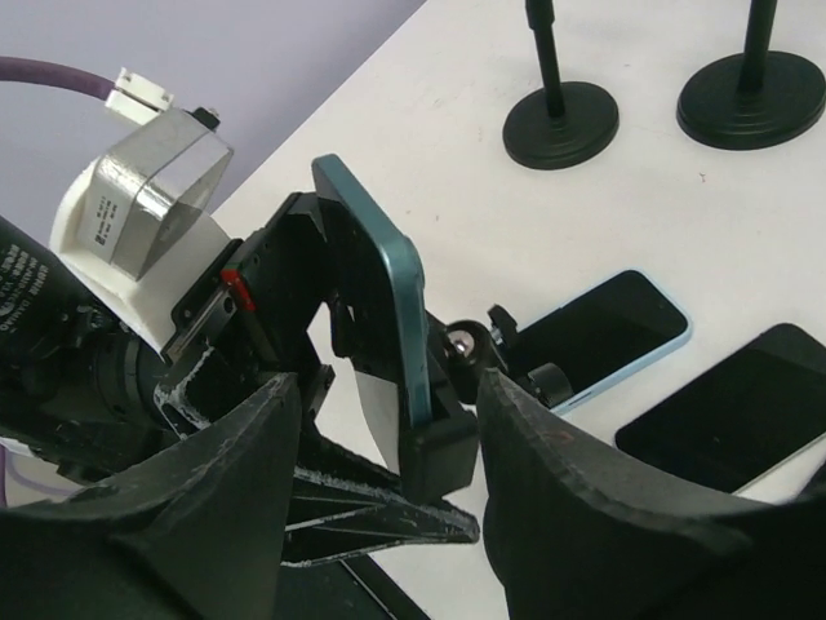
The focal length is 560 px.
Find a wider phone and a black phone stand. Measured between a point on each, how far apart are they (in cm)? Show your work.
Wider phone: at (621, 326), depth ≈ 41.8 cm
Black phone stand: at (754, 97), depth ≈ 47.8 cm
Gap in the image plane ≈ 24.2 cm
Depth gap = 47.8 - 41.8 = 6.0 cm
Straight-line distance = √(gap in the image plane² + depth gap²) = √(24.2² + 6.0²) = 24.9 cm
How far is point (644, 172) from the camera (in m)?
0.50
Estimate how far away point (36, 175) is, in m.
0.64
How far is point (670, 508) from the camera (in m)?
0.06
